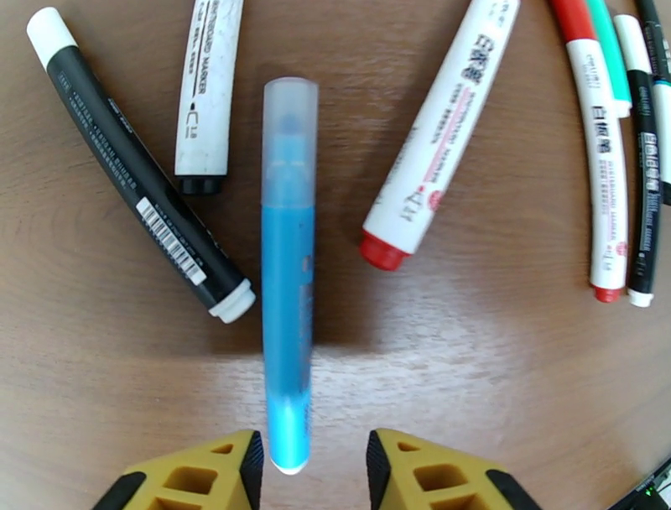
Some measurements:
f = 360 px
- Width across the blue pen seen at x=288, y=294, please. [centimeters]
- Approx. 1.5 cm
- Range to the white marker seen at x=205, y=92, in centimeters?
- Approx. 8.4 cm
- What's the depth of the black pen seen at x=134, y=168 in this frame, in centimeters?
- Approx. 8.8 cm
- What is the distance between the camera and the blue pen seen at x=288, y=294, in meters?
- Approx. 0.098 m
